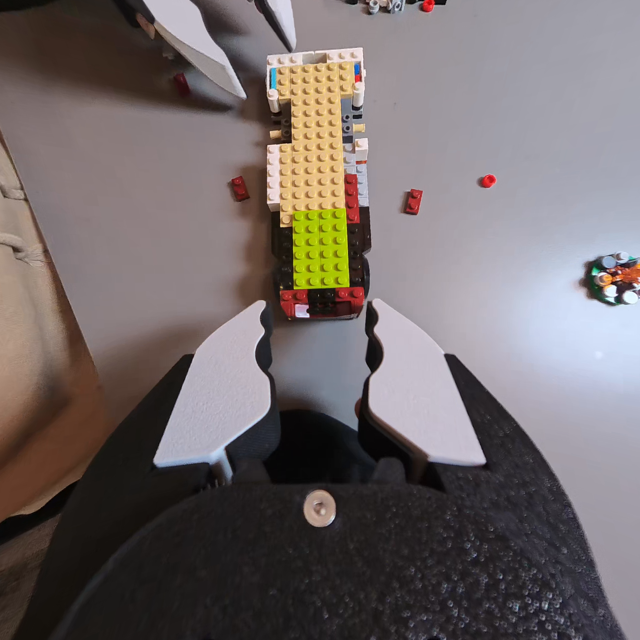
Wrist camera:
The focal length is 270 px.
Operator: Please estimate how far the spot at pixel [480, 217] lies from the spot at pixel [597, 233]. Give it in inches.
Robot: 2.9 inches
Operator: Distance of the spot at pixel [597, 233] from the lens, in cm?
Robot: 17.3 centimeters
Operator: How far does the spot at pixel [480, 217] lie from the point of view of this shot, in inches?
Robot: 7.0 inches
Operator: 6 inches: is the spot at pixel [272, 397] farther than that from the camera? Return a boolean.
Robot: False
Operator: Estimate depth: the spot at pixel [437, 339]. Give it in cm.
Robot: 17.0 centimeters
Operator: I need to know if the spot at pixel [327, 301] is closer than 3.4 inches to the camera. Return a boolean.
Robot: False
